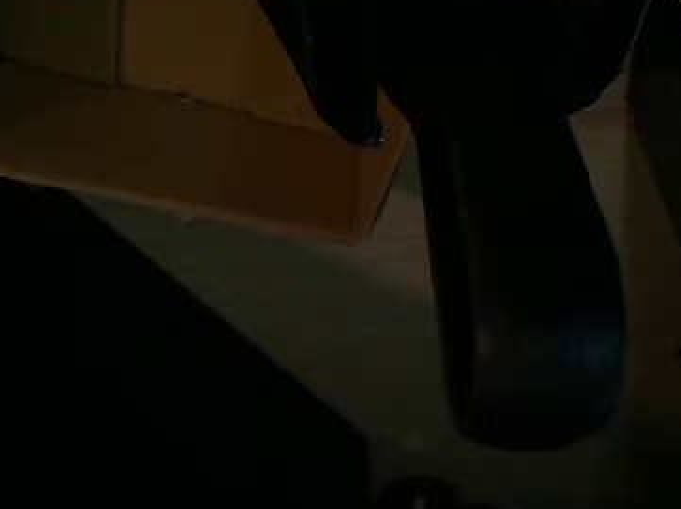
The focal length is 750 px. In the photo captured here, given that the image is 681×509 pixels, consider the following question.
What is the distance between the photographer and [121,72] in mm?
767

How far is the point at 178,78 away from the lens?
0.77 metres

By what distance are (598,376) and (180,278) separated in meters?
0.92

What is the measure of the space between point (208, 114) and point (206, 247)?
0.20 m

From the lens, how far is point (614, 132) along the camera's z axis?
0.80 meters

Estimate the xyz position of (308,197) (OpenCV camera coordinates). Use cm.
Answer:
(-3.1, -5.7, 73.3)

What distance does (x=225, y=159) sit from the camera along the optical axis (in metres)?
0.75

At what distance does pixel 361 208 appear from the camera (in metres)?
0.72

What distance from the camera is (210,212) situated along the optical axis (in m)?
0.70

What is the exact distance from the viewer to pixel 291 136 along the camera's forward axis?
0.79 meters

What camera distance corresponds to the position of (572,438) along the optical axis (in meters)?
0.07

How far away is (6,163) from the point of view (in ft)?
2.21

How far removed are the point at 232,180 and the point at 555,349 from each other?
0.68 meters

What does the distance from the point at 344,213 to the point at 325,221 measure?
2.4 centimetres

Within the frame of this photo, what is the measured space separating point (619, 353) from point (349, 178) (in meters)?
0.70

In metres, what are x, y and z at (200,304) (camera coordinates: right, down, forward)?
(-0.183, 0.064, 0.995)

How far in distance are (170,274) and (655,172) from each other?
585mm

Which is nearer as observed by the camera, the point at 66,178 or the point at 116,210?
the point at 66,178

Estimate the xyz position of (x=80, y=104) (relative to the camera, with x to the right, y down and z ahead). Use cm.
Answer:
(-25.7, -14.9, 74.6)
